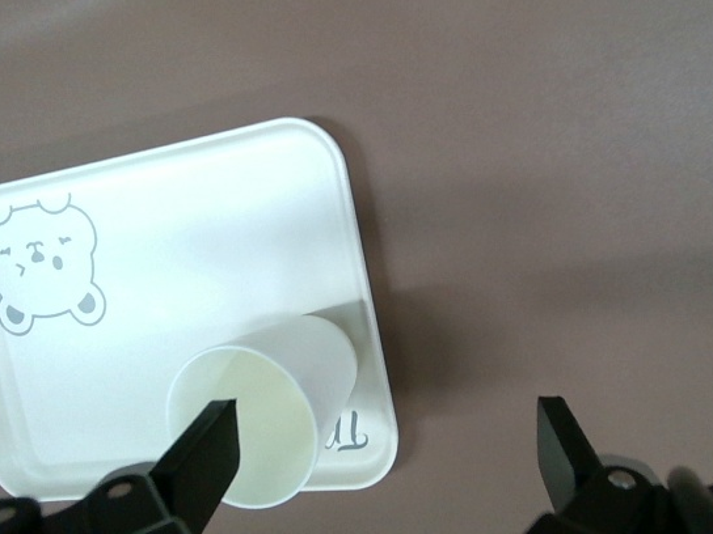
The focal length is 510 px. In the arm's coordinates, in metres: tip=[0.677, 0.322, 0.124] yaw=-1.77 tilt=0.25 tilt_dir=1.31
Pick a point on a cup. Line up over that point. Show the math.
Cup: pixel (289, 373)
Where the gripper would land: (454, 305)
Gap right in the image ~ -0.058 m
Gap up in the image ~ -0.011 m
Image right, in the arm's axes = (cos(yaw), sin(yaw)) = (cos(-1.77), sin(-1.77)) = (-0.198, -0.980)
Image up, in the arm's axes = (-sin(yaw), cos(yaw)) = (0.980, -0.198)
Move = gap right * image right + gap up * image up = -0.058 * (-0.198, -0.980) + (-0.011) * (0.980, -0.198) = (0.001, 0.059) m
New position = tip + move = (0.677, 0.322) + (0.001, 0.059) = (0.678, 0.381) m
Length of the move = sqrt(0.001**2 + 0.059**2) = 0.059 m
Lined up before the move (within 0.02 m)? 0.059 >= 0.02, so no
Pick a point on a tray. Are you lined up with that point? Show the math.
Tray: pixel (148, 258)
Where the gripper would land: (454, 305)
Gap right in the image ~ -0.196 m
Gap up in the image ~ 0.022 m
Image right, in the arm's axes = (cos(yaw), sin(yaw)) = (cos(-1.77), sin(-1.77)) = (-0.198, -0.980)
Image up, in the arm's axes = (-sin(yaw), cos(yaw)) = (0.980, -0.198)
Move = gap right * image right + gap up * image up = -0.196 * (-0.198, -0.980) + 0.022 * (0.980, -0.198) = (0.060, 0.188) m
New position = tip + move = (0.677, 0.322) + (0.060, 0.188) = (0.737, 0.510) m
Length of the move = sqrt(0.060**2 + 0.188**2) = 0.197 m
Lined up (within 0.02 m)? 0.197 >= 0.02, so no
